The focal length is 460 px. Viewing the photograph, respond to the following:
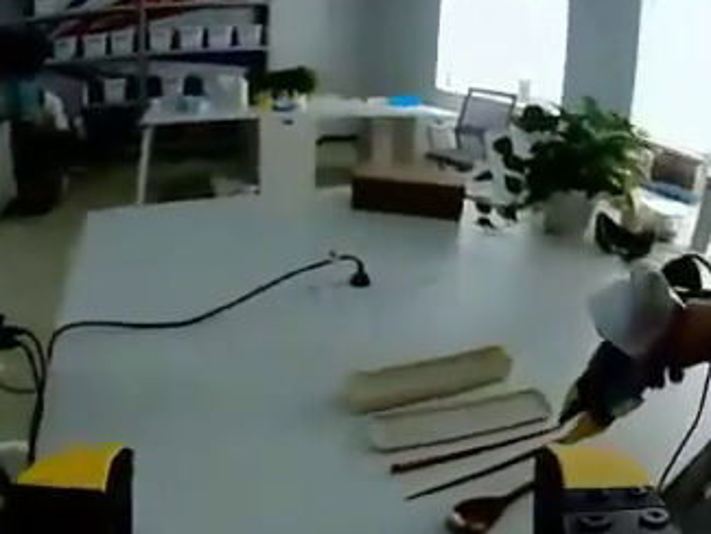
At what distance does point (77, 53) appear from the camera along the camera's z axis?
15.069ft

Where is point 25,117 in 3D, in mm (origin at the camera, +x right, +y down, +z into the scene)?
(-3163, -1380, 3423)

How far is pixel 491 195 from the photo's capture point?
114.9 centimetres

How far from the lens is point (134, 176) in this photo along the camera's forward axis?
448.4 cm

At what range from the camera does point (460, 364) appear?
0.62m

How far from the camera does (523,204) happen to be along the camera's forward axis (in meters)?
1.07

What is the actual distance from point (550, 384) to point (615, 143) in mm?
754

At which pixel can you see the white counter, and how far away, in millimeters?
(237,346), 656 millimeters

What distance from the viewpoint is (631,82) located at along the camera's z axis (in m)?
2.52

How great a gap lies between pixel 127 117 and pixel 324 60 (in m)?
2.69

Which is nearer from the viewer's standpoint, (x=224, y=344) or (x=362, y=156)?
(x=224, y=344)

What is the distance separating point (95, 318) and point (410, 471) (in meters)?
0.56

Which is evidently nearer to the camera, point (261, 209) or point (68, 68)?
point (261, 209)

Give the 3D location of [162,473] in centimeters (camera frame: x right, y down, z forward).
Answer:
(-20.4, 22.3, 42.9)

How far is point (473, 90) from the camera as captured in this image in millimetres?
3238

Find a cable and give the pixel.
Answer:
[184,322]

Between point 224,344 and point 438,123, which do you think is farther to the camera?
point 438,123

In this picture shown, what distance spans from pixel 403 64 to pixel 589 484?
570.0 centimetres

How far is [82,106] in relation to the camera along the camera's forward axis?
480.7 cm
